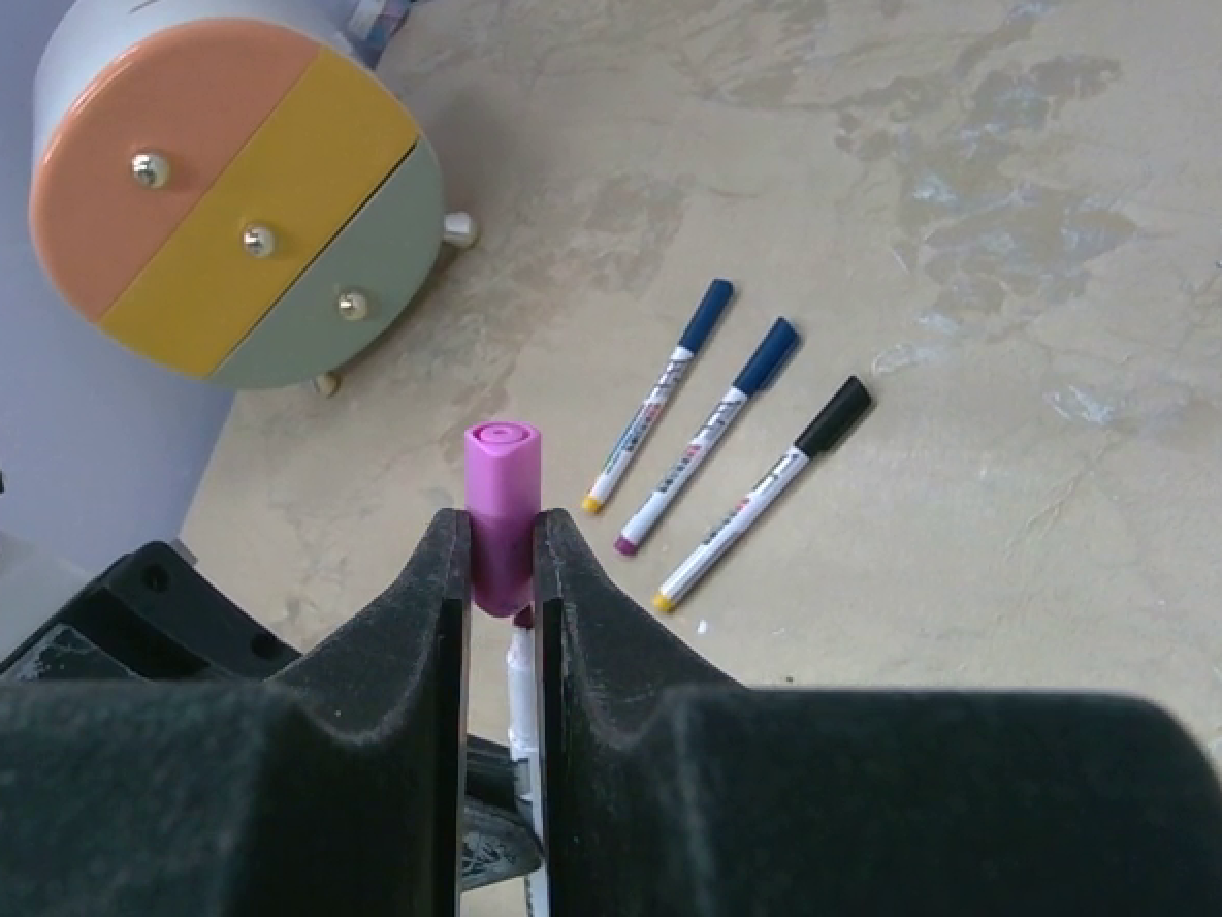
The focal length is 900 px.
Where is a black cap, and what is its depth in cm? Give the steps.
Location: (847, 405)
Edges: (806, 453), (864, 387)
Size in pixels = sqrt((864 - 806)^2 + (453 - 387)^2) = 88 px
True size: about 3.8 cm
Depth = focal length * true size / size in pixels = 900 * 3.8 / 88 = 38.9 cm
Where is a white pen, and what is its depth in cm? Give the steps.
Location: (779, 343)
Edges: (624, 553), (791, 327)
Size in pixels = sqrt((791 - 624)^2 + (553 - 327)^2) = 281 px
True size: about 13.8 cm
Depth = focal length * true size / size in pixels = 900 * 13.8 / 281 = 44.2 cm
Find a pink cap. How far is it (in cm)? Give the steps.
Location: (500, 443)
Edges: (502, 422), (502, 616)
Size in pixels = 616 - 422 = 194 px
True size: about 3.2 cm
Depth = focal length * true size / size in pixels = 900 * 3.2 / 194 = 14.8 cm
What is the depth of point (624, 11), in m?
0.62
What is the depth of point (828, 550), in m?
0.39
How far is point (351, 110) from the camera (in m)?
0.52
